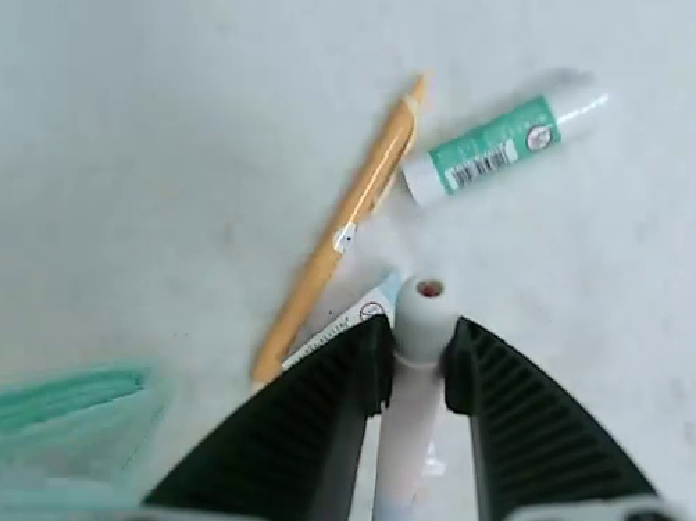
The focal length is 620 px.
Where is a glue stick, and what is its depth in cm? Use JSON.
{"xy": [560, 113], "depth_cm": 25.8}
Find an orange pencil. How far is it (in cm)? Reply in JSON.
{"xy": [391, 146], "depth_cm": 25.6}
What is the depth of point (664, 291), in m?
0.268
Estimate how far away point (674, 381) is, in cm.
26.9
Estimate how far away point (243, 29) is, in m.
0.274
